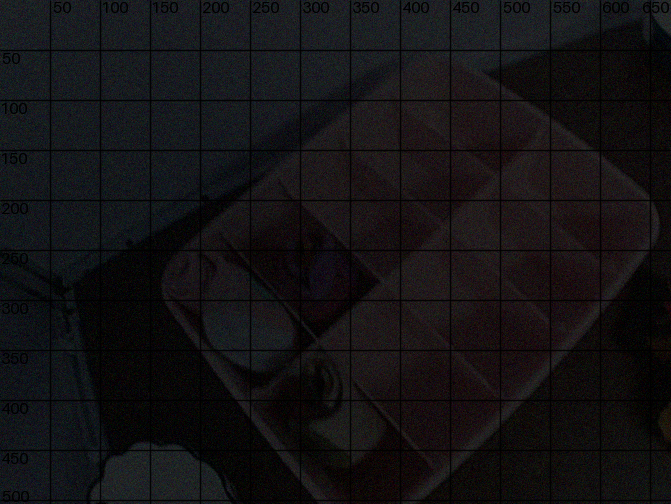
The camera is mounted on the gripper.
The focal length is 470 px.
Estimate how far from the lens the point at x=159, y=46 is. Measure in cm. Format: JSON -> {"estimate_cm": 32.4}
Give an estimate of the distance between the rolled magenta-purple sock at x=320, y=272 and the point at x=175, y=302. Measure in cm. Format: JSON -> {"estimate_cm": 11.0}
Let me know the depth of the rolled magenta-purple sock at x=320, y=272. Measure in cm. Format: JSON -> {"estimate_cm": 29.2}
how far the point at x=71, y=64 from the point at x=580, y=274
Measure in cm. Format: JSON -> {"estimate_cm": 41.4}
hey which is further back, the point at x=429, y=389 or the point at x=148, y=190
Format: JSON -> {"estimate": "point at x=148, y=190"}
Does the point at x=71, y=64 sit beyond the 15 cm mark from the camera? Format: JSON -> {"estimate": true}
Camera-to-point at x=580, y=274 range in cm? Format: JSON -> {"estimate_cm": 32.0}
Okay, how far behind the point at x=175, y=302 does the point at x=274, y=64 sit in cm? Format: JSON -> {"estimate_cm": 7.2}
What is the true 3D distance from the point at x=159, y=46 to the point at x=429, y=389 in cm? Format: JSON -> {"estimate_cm": 33.6}
